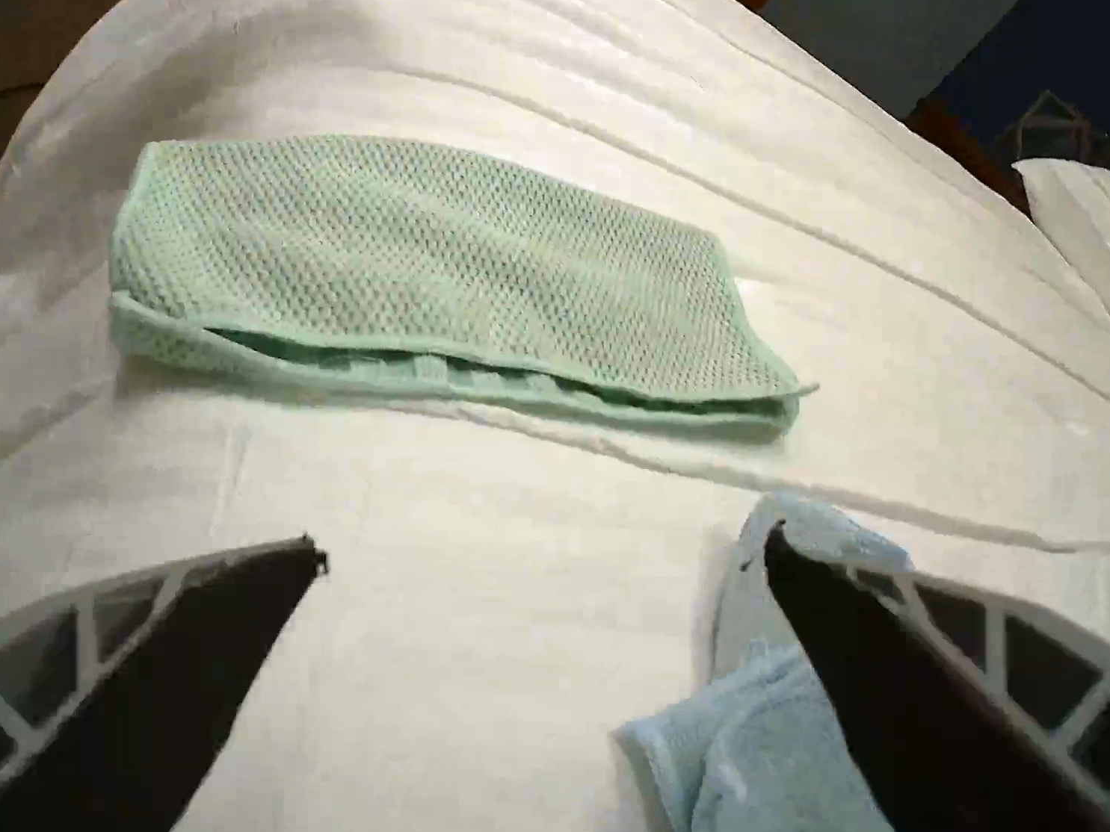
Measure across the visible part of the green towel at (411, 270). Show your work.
Physical span ≈ 27.1 cm
Edge pixels: (112, 242), (740, 302)
Span in the image = √((740 - 112)² + (302 - 242)²) = 631 px
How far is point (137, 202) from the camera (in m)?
0.256
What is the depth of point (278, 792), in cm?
14.4
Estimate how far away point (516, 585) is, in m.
0.199
